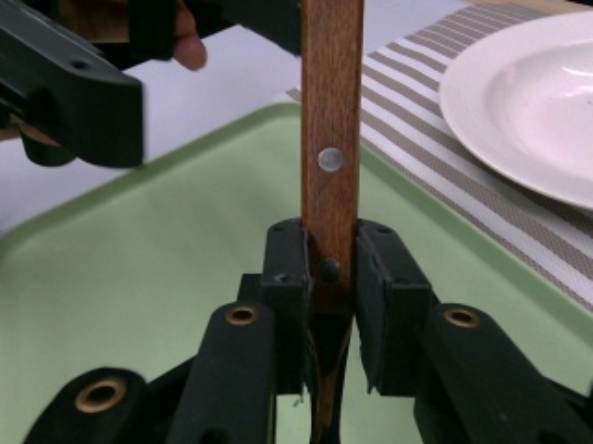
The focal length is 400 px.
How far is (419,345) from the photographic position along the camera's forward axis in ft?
0.229

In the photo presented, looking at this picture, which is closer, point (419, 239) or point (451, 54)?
point (419, 239)

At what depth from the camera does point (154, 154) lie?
1.123 feet

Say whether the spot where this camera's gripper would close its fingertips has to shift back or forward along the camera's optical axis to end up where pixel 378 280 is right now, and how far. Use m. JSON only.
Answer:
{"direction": "back", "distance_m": 0.039}

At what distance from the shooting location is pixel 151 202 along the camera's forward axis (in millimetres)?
294

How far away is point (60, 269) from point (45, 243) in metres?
0.033

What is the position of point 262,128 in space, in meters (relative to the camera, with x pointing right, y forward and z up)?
(-0.028, 0.333, 0.077)

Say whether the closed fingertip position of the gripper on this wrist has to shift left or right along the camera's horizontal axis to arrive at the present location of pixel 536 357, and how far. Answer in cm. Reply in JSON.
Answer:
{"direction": "right", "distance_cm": 9.8}

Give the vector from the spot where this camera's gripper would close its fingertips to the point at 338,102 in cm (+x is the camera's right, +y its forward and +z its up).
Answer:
(0.2, -2.8, 3.2)

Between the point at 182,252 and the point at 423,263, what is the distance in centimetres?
14.7

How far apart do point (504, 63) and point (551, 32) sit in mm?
47

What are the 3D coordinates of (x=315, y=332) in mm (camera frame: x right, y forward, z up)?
(4, 89, -24)

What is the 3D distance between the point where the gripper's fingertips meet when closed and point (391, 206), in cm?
14.8

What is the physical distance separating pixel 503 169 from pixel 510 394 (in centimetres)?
18.6

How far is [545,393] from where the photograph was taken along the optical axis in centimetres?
4.9

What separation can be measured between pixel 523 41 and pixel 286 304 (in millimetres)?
321

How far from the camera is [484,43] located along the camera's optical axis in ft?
0.975

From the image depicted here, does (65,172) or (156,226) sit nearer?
(156,226)

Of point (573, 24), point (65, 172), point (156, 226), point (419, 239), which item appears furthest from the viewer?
point (65, 172)

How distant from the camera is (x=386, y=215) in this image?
0.246m

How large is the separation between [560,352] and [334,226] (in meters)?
0.151

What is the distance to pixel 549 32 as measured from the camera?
11.78 inches

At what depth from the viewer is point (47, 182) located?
1.122ft

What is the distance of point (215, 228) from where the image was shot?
0.872ft

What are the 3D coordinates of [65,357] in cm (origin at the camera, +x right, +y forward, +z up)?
(-12.8, 21.9, -7.6)

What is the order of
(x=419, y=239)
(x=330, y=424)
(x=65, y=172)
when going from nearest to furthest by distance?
(x=330, y=424), (x=419, y=239), (x=65, y=172)

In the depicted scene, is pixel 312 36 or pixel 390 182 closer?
pixel 312 36
